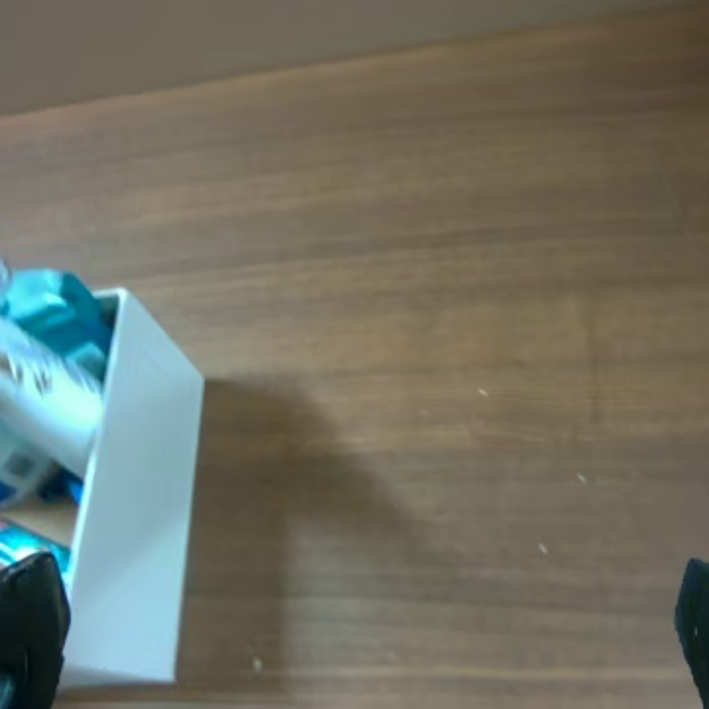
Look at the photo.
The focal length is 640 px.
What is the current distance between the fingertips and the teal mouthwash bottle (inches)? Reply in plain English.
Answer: It measures 11 in.
